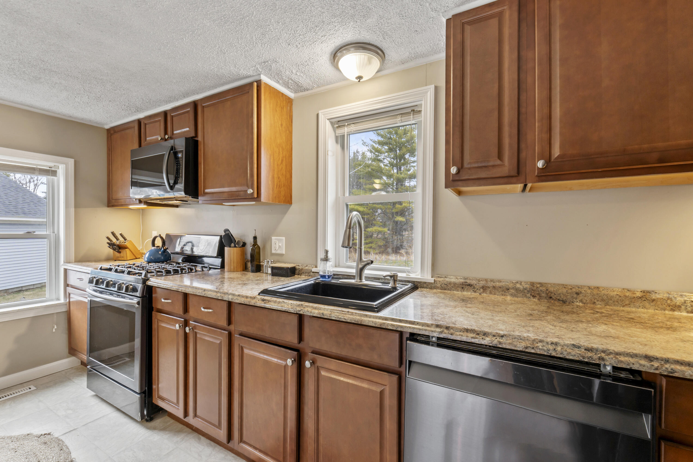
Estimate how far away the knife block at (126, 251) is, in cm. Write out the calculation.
Edge pixels: (113, 255), (142, 255)
Actual size: about 29.2 cm
Size in the image = 142 - 113 = 29 px
Focal length: about 290 px
Depth = focal length * actual size / size in the image = 290 * 29.2 / 29 = 292.0 cm
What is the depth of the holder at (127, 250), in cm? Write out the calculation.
Edge pixels: (113, 254), (142, 255)
Actual size: about 29.4 cm
Size in the image = sqrt((142 - 113)^2 + (255 - 254)^2) = 29 px
Depth = focal length * actual size / size in the image = 290 * 29.4 / 29 = 294.0 cm
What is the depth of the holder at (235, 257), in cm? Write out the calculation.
Edge pixels: (235, 247), (235, 271)
Actual size: about 18.9 cm
Size in the image = 271 - 247 = 24 px
Depth = focal length * actual size / size in the image = 290 * 18.9 / 24 = 228.4 cm
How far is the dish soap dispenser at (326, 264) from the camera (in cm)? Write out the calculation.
Edge pixels: (326, 249), (325, 280)
Actual size: about 20.2 cm
Size in the image = sqrt((326 - 325)^2 + (280 - 249)^2) = 31 px
Depth = focal length * actual size / size in the image = 290 * 20.2 / 31 = 189.0 cm
